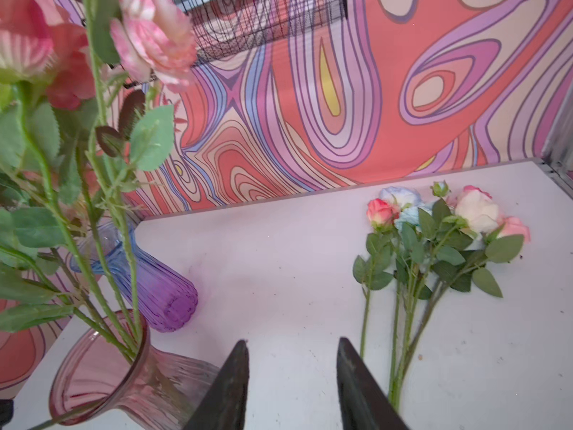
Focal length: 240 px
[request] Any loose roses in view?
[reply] yes
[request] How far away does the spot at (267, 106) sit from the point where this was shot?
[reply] about 579 mm
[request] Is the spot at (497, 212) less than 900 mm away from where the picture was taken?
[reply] yes
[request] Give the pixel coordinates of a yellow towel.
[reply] I'd need a view that shows the yellow towel, and this one doesn't.
